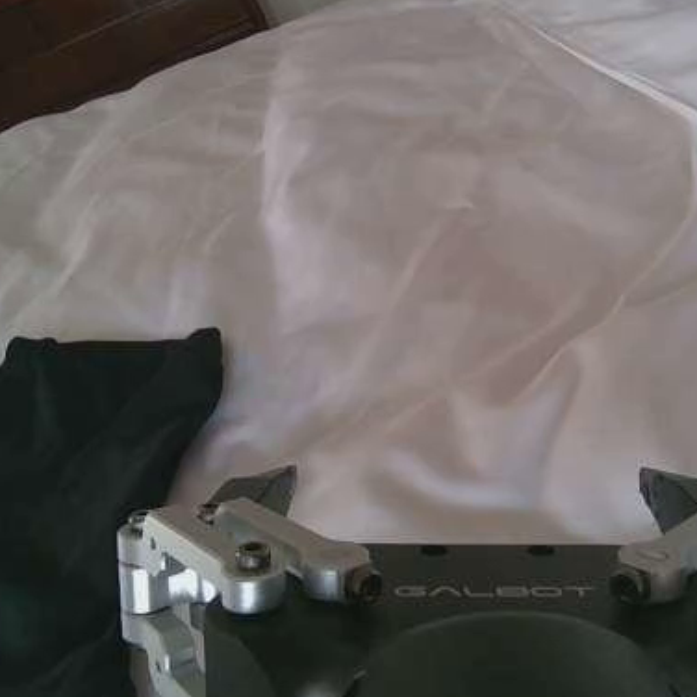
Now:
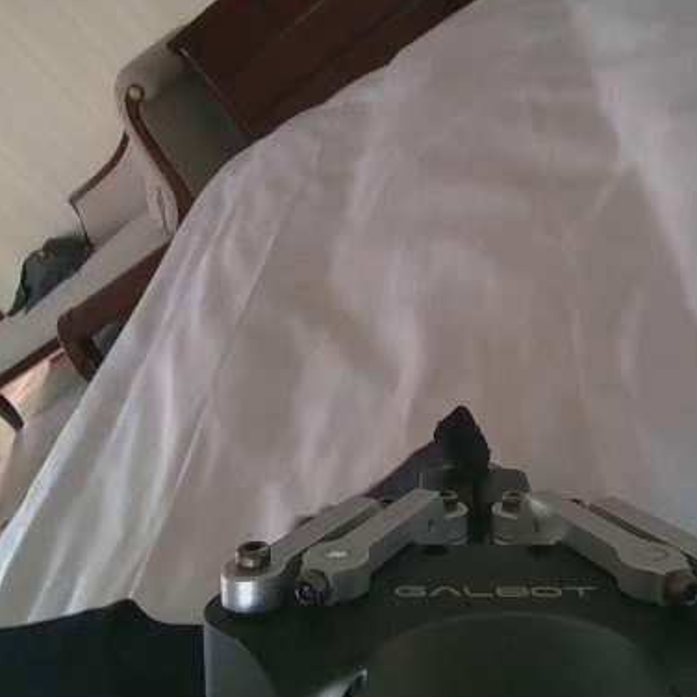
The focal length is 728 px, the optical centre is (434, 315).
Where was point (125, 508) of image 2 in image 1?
out of view
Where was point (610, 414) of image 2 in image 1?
[187, 269]
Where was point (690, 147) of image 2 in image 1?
[290, 139]
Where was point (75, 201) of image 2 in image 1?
out of view
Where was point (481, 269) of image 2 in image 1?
[144, 207]
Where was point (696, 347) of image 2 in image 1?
[247, 236]
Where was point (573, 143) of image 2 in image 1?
[235, 139]
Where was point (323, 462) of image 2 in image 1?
out of view
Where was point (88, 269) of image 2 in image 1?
out of view
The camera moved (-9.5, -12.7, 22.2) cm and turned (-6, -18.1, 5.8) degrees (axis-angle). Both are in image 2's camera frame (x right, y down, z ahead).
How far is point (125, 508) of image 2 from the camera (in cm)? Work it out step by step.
Match in image 1: out of view, so can't triangulate
Depth ~ 56.8 cm
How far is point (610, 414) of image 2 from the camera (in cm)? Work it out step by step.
Match in image 1: (187, 269)
Lens distortion: small
With the camera's turn undone = (187, 269) rotated by (6, 18.1, -5.8) degrees = (417, 209)
Shift in y = 209 - 414 = -205 px
Pixels from centre = 209 - 315 = -106 px
Depth = (focal length * move down - pixels from centre * move ahead) / shift = (728 * (-12.7) - (-106) * 22.2) / (-205) = (-9245.6 - (-2353.2)) / (-205) = -6892.4 / (-205) = 33.6 cm
